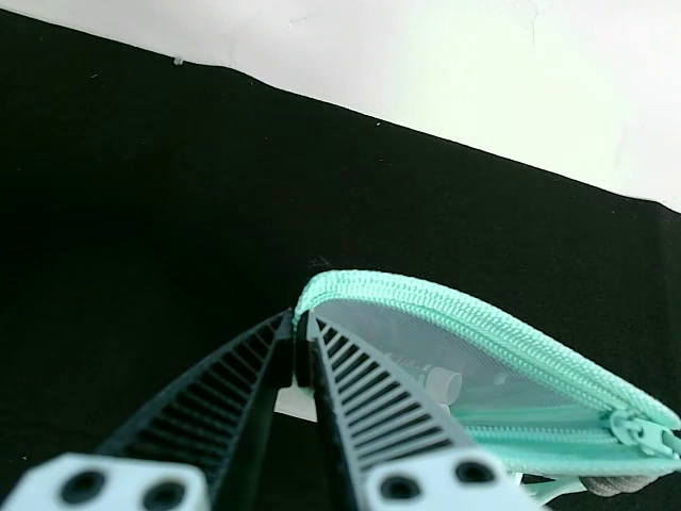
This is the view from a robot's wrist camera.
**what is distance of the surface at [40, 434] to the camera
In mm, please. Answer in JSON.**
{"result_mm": 221}

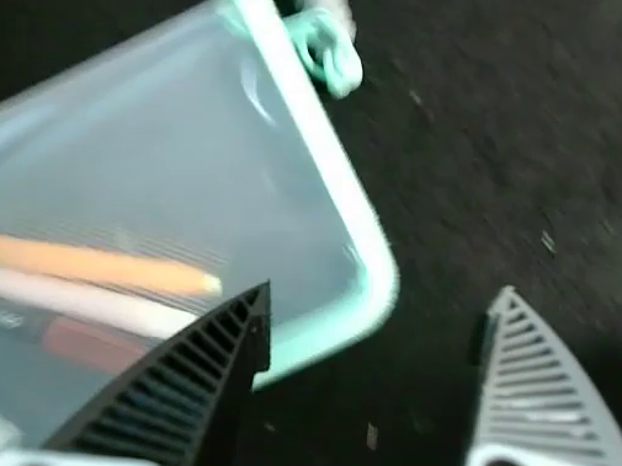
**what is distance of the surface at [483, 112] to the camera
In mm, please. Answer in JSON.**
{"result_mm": 229}

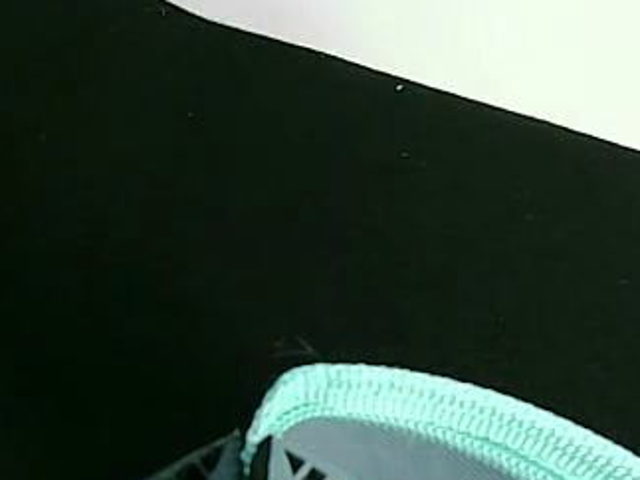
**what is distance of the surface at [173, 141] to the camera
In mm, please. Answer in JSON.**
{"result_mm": 275}

